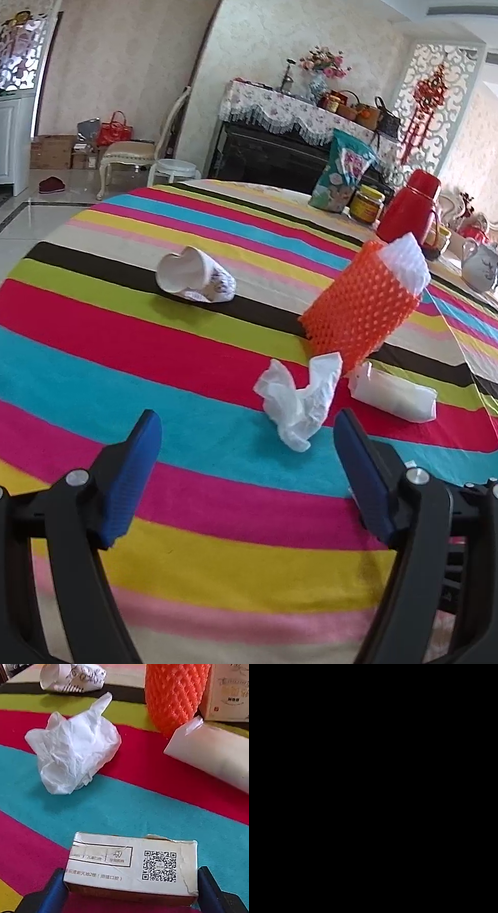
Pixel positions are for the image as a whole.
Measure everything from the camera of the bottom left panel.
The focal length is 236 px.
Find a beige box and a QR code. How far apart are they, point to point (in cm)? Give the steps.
Beige box: at (239, 677), depth ~ 16.8 cm
QR code: at (159, 866), depth ~ 11.3 cm
Difference in the image plane ~ 16.9 cm
Depth difference = 16.8 - 11.3 = 5.5 cm
Total distance = sqrt(difference in the image plane**2 + depth difference**2) = sqrt(16.9**2 + 5.5**2) = 17.8 cm
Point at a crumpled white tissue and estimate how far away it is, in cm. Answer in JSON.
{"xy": [73, 753], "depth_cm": 14.8}
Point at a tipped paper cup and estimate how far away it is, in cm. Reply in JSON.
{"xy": [73, 674], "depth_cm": 24.7}
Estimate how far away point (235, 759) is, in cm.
14.6
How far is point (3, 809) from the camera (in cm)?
17.2
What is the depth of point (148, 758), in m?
0.187
